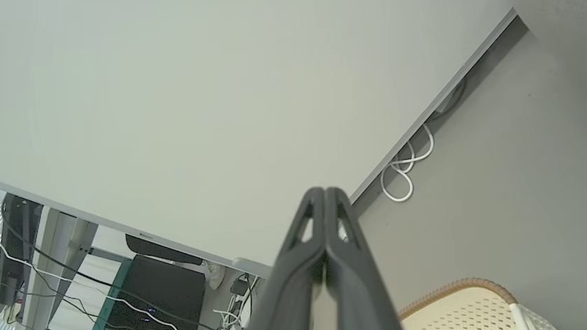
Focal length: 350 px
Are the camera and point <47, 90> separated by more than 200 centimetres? No.
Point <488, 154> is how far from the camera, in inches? 25.4 inches.
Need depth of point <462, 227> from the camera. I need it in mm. 628 millimetres.
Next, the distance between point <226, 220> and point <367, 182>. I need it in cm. 39.5 centimetres.
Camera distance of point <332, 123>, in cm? 78.2 centimetres.
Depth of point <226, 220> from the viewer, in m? 0.938 metres.
